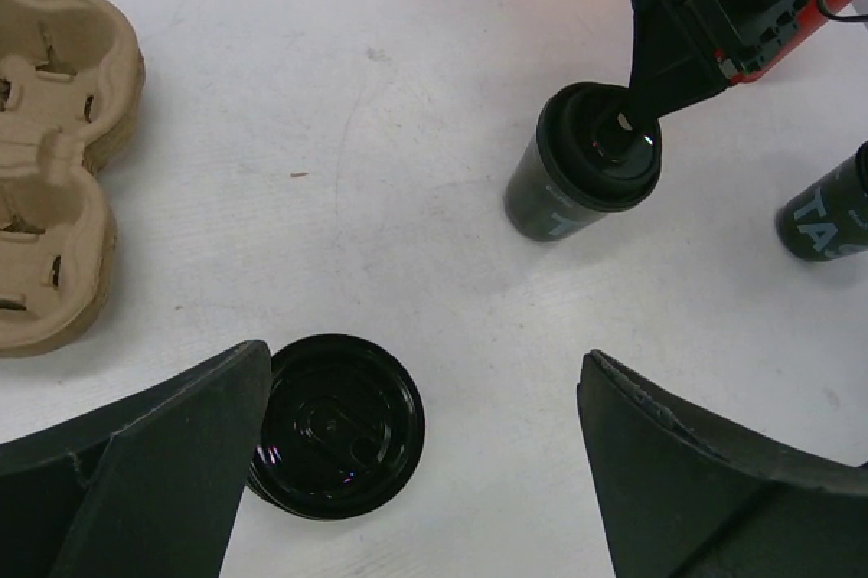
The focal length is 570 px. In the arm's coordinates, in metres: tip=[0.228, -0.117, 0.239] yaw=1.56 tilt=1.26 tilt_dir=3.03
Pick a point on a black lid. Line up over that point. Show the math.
Black lid: at (343, 430)
Going straight down, the gripper lands at: (345, 429)
Offset right in the picture ≈ 0.000 m
Offset up in the picture ≈ -0.001 m
Picture right, in the arm's axes = (cos(yaw), sin(yaw)) = (cos(1.56), sin(1.56)) = (0.011, 1.000)
Picture up, in the arm's axes = (-sin(yaw), cos(yaw)) = (-1.000, 0.011)
Move = offset right × picture right + offset up × picture up = 0.000 × (0.011, 1.000) + (-0.001) × (-1.000, 0.011) = (0.001, 0.000) m
Goal = tip + move = (0.228, -0.117) + (0.001, 0.000) = (0.229, -0.117) m
Length of the move = √(0.001² + 0.000²) = 0.001 m
Lined up already (within 0.02 m)? 0.001 < 0.02, so yes
